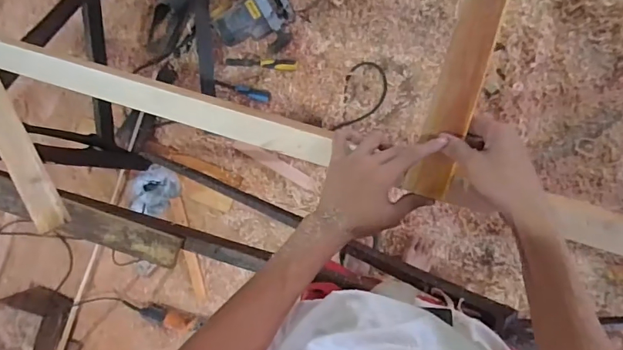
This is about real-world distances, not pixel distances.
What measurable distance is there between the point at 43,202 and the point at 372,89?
106.8cm

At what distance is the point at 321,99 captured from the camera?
1.459 m

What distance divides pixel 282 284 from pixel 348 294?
7.2cm

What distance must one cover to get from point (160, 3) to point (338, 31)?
2.029ft

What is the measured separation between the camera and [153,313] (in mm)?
1447

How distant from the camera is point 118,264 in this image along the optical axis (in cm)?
145.7

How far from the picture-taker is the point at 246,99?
4.948 feet

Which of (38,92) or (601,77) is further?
(38,92)

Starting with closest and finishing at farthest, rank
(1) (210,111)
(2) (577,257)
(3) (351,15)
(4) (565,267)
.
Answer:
(4) (565,267) < (1) (210,111) < (2) (577,257) < (3) (351,15)

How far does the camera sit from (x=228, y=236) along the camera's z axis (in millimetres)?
1498

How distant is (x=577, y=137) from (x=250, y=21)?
1.071 meters

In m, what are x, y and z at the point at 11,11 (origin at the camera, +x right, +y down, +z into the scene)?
(-1.185, -0.644, 1.745)

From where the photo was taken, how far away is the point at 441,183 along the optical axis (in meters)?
0.515

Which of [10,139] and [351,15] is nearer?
[10,139]

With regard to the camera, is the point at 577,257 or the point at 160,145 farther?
the point at 160,145

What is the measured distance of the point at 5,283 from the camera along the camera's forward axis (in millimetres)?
1535

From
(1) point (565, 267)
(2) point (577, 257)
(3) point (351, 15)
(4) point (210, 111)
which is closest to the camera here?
(1) point (565, 267)

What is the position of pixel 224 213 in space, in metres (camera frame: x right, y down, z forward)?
(-0.292, 0.131, 1.491)

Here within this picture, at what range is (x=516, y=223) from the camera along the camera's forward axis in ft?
1.406

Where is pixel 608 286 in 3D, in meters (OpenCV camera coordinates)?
(0.885, 0.332, 1.316)

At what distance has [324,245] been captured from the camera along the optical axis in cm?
48.7

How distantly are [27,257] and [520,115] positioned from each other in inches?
67.75

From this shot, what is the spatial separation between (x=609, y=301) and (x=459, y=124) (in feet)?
3.824
